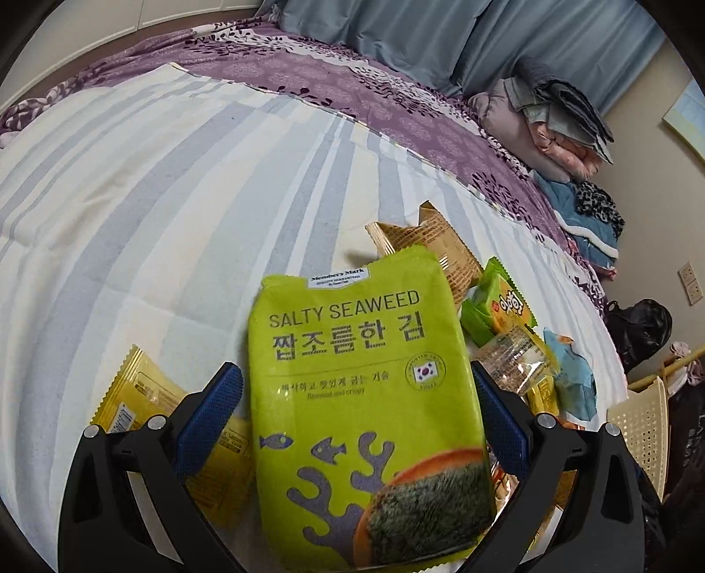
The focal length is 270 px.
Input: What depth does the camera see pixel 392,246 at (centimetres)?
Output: 16.4cm
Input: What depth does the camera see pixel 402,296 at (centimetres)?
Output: 10.5cm
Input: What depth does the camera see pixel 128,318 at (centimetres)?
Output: 10.4cm
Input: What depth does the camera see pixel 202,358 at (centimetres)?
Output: 11.3cm
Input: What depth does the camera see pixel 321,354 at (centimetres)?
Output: 10.1cm
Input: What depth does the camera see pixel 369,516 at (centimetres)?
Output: 7.0cm
